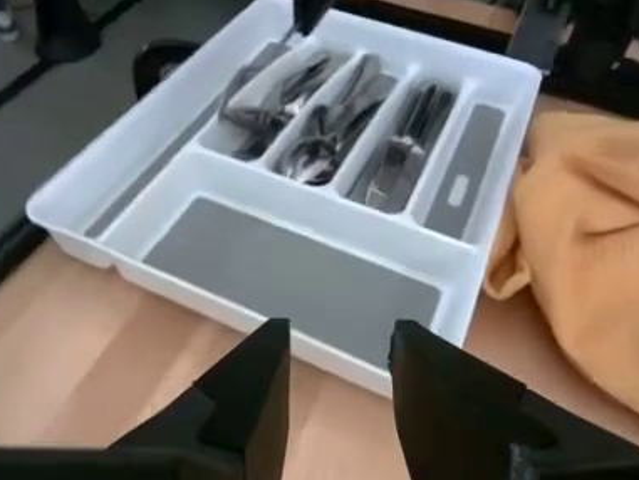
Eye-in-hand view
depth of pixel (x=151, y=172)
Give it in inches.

Approximately 18.1 inches.

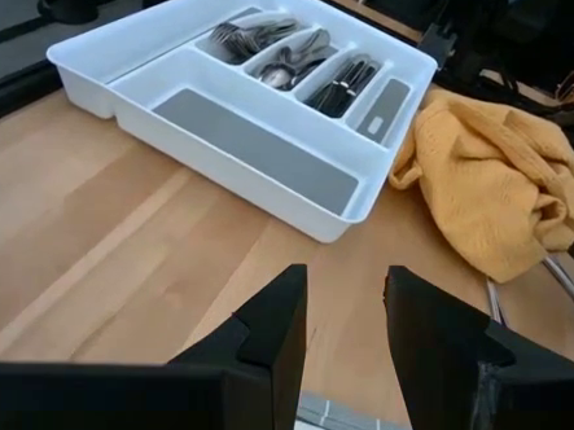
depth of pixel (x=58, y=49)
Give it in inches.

Approximately 14.1 inches.

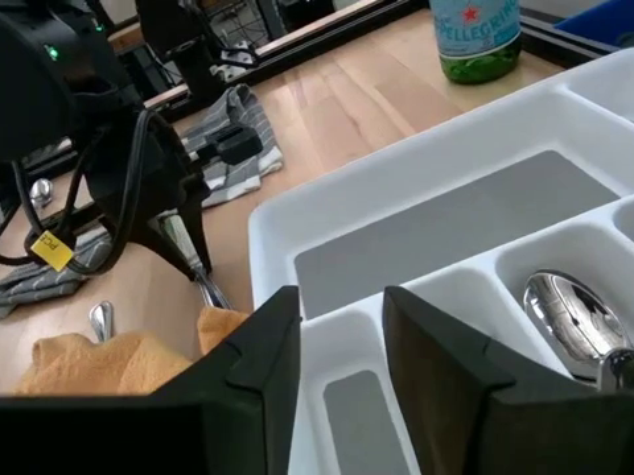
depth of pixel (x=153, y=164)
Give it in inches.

Approximately 9.9 inches.

